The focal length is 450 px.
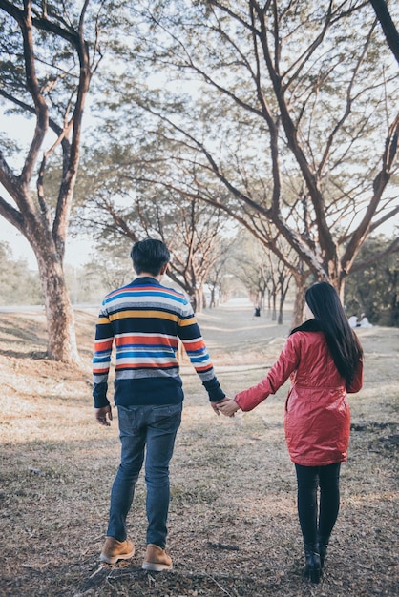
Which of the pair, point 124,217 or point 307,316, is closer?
point 307,316

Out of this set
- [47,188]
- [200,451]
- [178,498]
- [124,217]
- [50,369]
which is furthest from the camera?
[124,217]

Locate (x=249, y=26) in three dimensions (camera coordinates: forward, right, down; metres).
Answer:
(8.09, 0.90, -4.88)

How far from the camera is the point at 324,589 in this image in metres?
2.39

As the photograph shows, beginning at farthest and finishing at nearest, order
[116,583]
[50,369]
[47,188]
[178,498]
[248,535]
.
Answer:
[47,188] > [50,369] > [178,498] > [248,535] > [116,583]

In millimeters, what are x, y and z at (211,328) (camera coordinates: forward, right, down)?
(27172, 717, 1808)

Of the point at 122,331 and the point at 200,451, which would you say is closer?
the point at 122,331

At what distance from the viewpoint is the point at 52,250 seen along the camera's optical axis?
30.5 feet

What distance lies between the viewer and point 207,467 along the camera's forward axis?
4496mm

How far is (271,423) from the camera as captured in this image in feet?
20.9

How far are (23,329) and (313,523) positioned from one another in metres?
13.6

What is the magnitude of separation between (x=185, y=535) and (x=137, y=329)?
1.53 m

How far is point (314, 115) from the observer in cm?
1246

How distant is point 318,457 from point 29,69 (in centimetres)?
903

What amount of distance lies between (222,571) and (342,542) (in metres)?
0.86

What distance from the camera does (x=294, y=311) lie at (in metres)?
16.7

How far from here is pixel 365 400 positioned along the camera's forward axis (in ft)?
24.5

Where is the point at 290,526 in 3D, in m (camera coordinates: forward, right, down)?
(3.14, 0.63, 1.59)

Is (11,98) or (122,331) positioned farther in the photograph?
(11,98)

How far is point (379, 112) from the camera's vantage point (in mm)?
11961

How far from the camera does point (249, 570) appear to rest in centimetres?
257

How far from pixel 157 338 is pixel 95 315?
72.6 ft

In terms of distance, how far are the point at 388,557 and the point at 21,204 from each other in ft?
27.3
